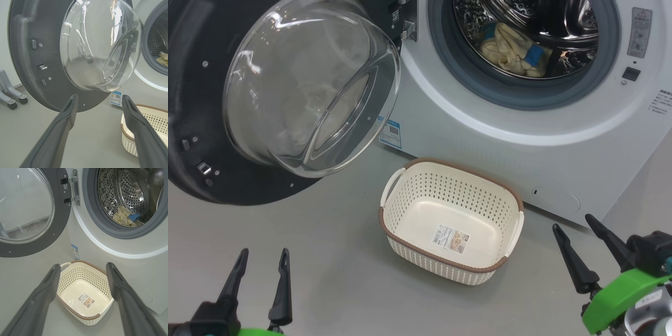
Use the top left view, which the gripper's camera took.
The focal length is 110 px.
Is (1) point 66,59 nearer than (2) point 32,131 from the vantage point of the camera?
Yes

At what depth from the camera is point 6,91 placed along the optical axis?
0.939 metres

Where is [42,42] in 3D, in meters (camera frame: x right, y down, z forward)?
(-0.079, -0.080, 0.229)

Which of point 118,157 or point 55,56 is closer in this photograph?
point 55,56

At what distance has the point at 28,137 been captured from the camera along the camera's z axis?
0.670 meters

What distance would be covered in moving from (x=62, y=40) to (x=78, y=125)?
0.557 m

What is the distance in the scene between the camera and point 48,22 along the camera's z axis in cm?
22.3

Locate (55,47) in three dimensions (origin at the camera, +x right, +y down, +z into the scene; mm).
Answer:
(-61, -78, 249)

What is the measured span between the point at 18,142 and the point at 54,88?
1.799 feet

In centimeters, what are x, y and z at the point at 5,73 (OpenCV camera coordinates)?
(-57.0, -7.5, 89.3)

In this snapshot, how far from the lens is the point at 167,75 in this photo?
1.592ft

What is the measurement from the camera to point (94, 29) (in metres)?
0.242

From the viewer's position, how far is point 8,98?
0.874 metres

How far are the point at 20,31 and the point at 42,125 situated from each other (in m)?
0.640

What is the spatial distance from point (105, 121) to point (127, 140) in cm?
25.2

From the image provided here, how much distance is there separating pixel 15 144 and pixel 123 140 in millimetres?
557

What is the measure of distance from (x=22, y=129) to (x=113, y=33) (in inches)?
29.25

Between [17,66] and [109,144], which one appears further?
[109,144]

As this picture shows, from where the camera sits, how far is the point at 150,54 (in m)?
0.494

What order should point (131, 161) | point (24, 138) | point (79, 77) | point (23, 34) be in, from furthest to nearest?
point (24, 138) → point (131, 161) → point (79, 77) → point (23, 34)

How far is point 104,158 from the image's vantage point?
51.6 centimetres

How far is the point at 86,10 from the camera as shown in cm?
23.0

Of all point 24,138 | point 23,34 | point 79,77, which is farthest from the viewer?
point 24,138
